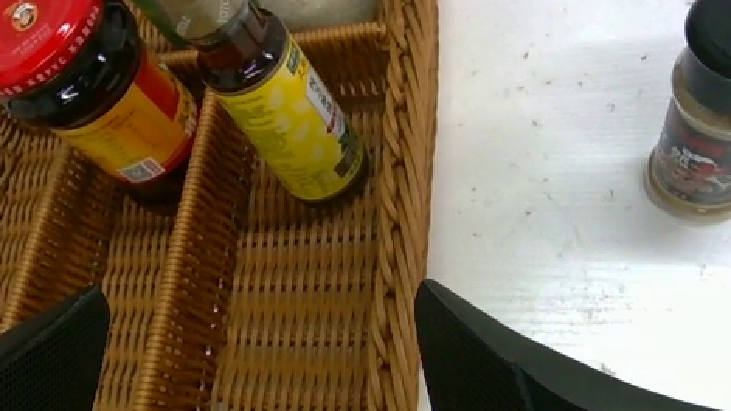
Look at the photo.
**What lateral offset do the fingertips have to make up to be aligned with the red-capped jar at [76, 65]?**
Left 0.07 m.

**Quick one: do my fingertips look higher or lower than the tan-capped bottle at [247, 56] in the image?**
Lower.

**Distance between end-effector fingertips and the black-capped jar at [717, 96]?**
Approx. 0.15 m.

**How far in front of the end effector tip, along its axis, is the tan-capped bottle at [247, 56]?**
Approx. 0.10 m.

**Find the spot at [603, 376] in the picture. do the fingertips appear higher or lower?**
Higher.

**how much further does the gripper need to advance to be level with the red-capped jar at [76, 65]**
Approx. 0.11 m.

